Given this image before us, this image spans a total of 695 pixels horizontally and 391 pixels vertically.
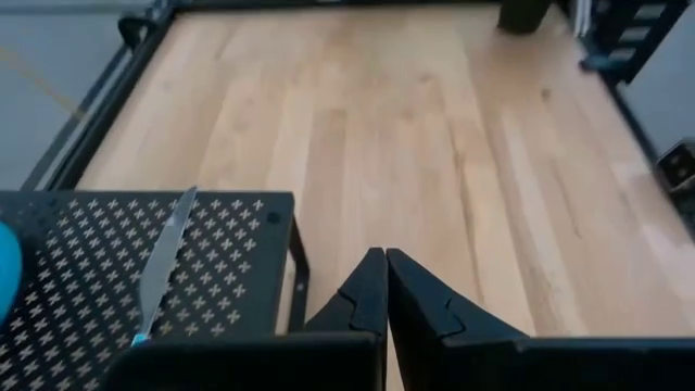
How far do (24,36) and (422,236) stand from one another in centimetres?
317.0

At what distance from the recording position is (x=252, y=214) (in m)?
0.248

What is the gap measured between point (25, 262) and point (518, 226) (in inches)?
16.77

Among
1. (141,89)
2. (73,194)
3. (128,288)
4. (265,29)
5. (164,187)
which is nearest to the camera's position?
(128,288)

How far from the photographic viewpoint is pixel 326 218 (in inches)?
15.83

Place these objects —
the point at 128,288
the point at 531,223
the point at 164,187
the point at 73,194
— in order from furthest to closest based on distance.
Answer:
1. the point at 164,187
2. the point at 531,223
3. the point at 73,194
4. the point at 128,288

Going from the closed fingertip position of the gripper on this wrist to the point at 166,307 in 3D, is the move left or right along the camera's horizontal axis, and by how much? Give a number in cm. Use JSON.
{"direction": "left", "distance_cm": 12.3}

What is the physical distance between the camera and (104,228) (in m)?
0.245

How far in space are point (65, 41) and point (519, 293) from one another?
3001 millimetres

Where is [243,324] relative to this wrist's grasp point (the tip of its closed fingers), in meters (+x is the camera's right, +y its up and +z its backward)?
(-0.073, -0.055, -0.097)

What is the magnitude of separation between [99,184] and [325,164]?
0.962 ft

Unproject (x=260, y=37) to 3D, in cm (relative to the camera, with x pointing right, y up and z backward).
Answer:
(-16.1, 28.8, -62.3)

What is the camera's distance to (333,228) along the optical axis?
0.394m

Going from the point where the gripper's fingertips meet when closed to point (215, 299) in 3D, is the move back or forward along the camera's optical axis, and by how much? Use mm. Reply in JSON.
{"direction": "forward", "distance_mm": 106}

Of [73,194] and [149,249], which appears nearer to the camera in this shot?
[149,249]

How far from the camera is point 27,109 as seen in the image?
6.222 ft

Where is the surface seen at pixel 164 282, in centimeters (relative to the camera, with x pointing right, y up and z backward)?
(-11.6, -5.2, -21.8)

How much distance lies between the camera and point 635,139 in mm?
442

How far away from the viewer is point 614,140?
17.43 inches

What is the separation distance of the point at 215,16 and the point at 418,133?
48.2 centimetres

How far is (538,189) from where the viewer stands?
1.334 feet

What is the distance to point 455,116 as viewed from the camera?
48.5 centimetres

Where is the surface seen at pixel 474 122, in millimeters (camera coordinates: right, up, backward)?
(168, 104, -476)

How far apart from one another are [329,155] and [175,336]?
29.8 cm

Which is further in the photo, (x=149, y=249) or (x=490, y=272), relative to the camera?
(x=490, y=272)

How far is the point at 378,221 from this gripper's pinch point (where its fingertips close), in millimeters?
287

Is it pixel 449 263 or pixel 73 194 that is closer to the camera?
pixel 73 194
